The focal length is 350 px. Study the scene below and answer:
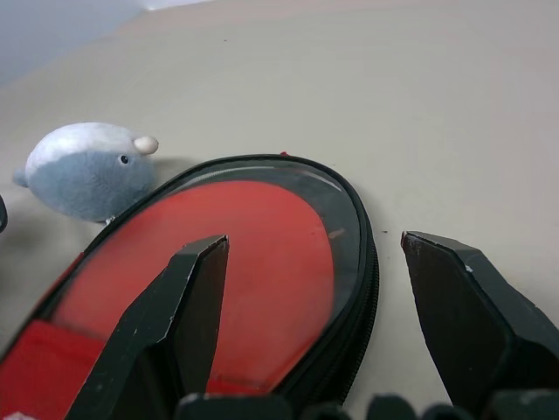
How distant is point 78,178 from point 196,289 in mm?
205

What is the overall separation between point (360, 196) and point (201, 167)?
0.397 feet

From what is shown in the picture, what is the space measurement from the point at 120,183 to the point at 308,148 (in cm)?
14.0

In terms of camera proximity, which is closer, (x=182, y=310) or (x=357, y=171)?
(x=182, y=310)

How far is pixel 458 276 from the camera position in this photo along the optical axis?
2.83 inches

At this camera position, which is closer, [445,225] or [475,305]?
[475,305]

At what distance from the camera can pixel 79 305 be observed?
18.9cm

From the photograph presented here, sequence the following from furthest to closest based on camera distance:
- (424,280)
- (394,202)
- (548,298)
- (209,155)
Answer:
1. (209,155)
2. (394,202)
3. (548,298)
4. (424,280)

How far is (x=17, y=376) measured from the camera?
0.170 metres

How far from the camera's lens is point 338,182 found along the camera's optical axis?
201 mm

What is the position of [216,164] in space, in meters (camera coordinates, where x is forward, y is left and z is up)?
(0.258, 0.044, 0.034)

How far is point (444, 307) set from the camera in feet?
0.253

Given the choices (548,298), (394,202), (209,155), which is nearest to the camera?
(548,298)

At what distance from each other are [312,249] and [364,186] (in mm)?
64

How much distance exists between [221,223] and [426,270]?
0.441 feet

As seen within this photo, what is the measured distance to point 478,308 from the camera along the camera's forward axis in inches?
2.57

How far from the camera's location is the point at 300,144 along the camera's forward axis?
260mm

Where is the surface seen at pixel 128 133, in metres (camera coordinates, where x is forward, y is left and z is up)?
(0.256, 0.109, 0.057)

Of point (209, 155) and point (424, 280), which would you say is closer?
point (424, 280)

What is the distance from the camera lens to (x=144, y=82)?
454mm

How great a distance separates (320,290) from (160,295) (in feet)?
0.326

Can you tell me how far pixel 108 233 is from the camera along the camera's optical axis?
22.7 centimetres

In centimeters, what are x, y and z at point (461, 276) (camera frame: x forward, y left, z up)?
(7.1, -3.9, -1.4)
